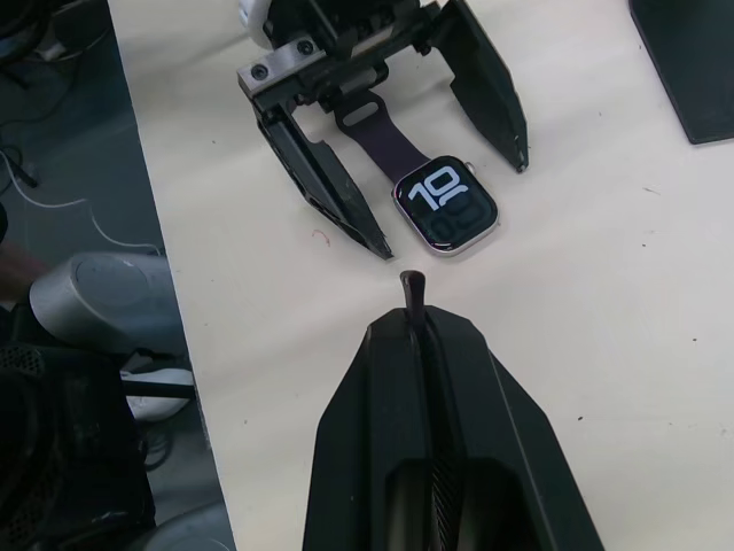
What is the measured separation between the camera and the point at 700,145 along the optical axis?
0.191 m

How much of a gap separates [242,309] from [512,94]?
14.7 centimetres

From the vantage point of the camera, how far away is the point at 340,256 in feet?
0.651

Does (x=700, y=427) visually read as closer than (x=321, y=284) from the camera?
Yes

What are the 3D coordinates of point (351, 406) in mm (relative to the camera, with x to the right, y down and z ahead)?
(-3, 20, 70)

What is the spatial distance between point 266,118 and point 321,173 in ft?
0.096

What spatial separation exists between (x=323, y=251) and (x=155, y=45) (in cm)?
20.5

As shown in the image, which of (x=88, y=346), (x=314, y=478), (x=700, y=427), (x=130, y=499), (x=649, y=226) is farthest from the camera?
(x=88, y=346)

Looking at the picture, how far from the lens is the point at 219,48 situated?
0.278m

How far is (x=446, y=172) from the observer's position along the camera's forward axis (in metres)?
0.194

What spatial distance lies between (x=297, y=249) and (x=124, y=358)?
0.232 m

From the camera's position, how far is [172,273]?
21.3cm

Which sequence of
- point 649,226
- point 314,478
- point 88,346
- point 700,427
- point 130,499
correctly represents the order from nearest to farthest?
point 314,478 < point 700,427 < point 649,226 < point 130,499 < point 88,346

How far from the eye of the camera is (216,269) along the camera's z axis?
0.208 meters

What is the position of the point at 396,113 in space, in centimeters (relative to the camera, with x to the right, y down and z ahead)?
(1.4, -8.2, 22.8)

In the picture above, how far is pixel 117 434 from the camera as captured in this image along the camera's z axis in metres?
0.280

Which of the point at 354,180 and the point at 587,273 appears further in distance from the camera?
the point at 354,180

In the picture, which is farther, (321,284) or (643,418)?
(321,284)

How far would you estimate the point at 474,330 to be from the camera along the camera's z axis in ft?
0.269

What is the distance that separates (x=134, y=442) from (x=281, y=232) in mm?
185

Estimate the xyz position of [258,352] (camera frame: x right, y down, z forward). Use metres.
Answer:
(-0.045, 0.032, 0.187)

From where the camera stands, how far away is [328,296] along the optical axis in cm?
19.1
